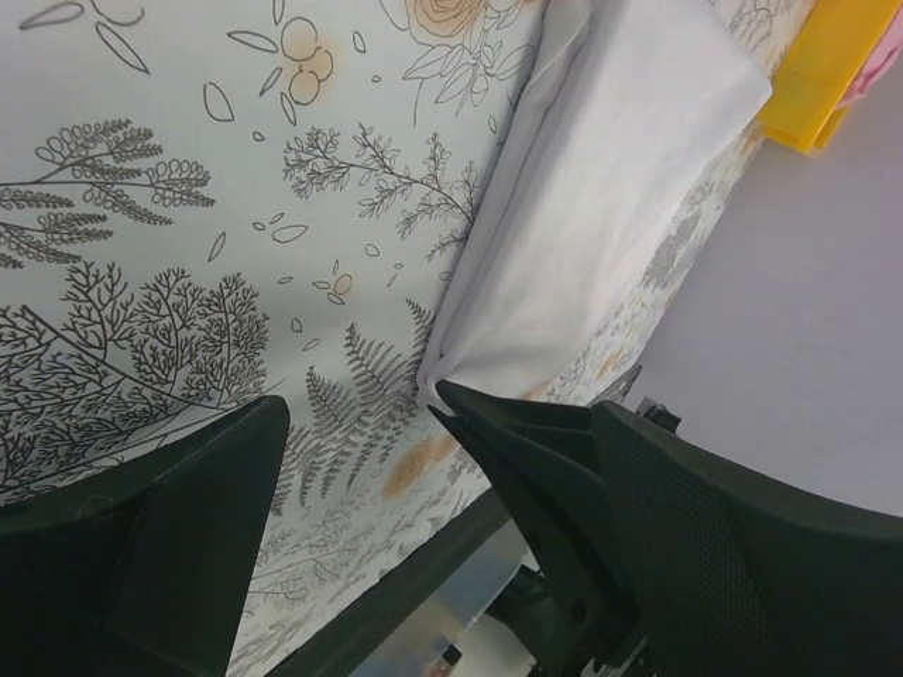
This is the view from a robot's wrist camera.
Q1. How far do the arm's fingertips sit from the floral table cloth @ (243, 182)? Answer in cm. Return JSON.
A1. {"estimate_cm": 7.4}

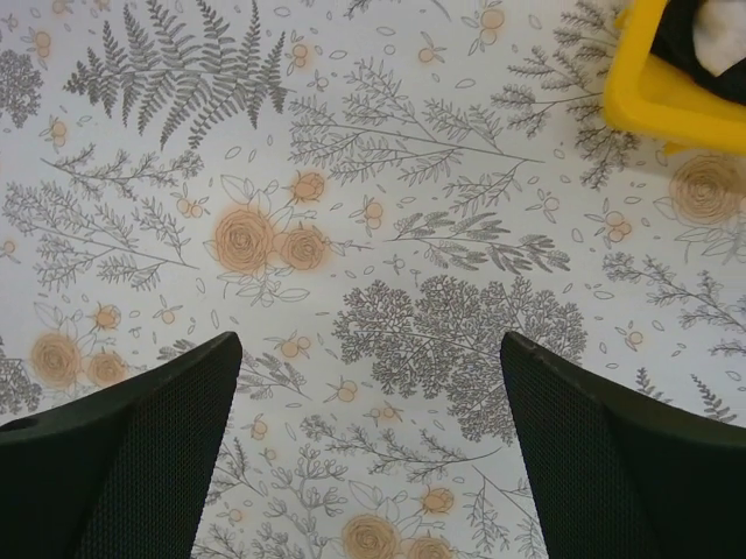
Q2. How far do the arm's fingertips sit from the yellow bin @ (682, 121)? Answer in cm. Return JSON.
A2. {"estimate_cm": 17.4}

